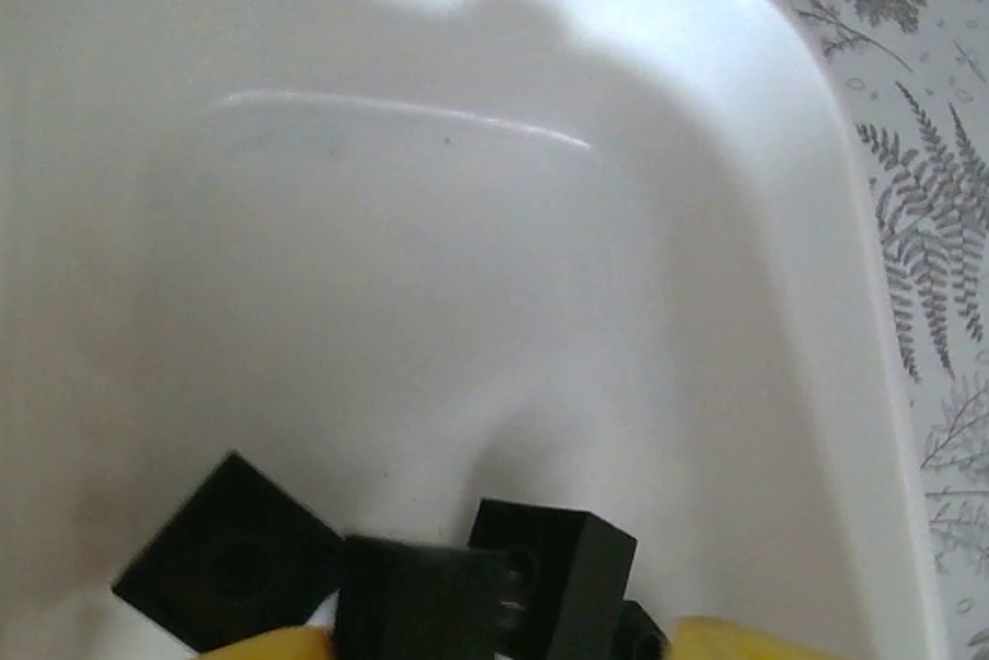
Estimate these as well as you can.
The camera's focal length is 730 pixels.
Question: Looking at this photo, which direction (right or left) should the gripper shift to line up with the white tub at [443, 246]?
Answer: left

Question: Quick one: down or up in the image to get the gripper clear of the white tub at [443, 246]?
Answer: down

Question: Does the white tub at [443, 246] have to move farther from or closer to the camera to get to the blurred black lego at [422, 644]?
Answer: closer

